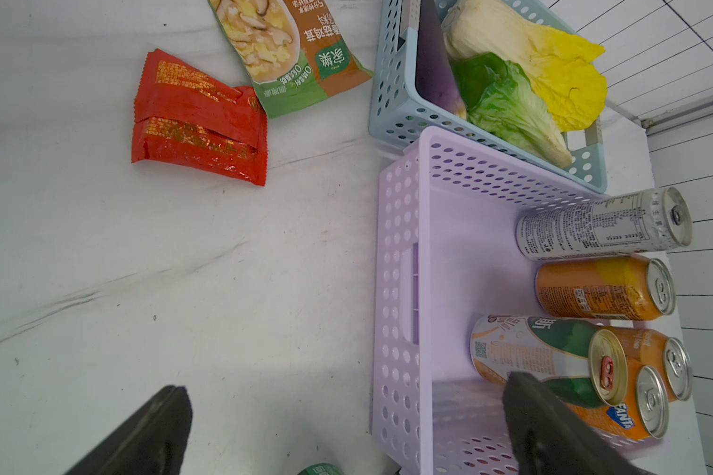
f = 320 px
1. If you push the pale yellow-leafed cabbage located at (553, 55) toward the centre of the photo, on which side of it are you, left or right?
[A] left
[B] right
[B]
2. To touch the red foil packet located at (198, 119), would the camera have to travel farther than the pale yellow-leafed cabbage is from it?
[A] no
[B] yes
[A]
3. Would pushing the pale yellow-leafed cabbage toward the purple aubergine send it rightward in this image?
[A] no
[B] yes
[A]
4. A list sorted from nearest to farthest from the camera puts the pale yellow-leafed cabbage before the red foil packet located at (198, 119). Is that order wrong or correct?
[A] wrong
[B] correct
[A]
5. To set a block down between the purple aubergine and the red foil packet located at (198, 119) in the image, which side of the purple aubergine should it go on, right or left?
[A] right
[B] left
[B]
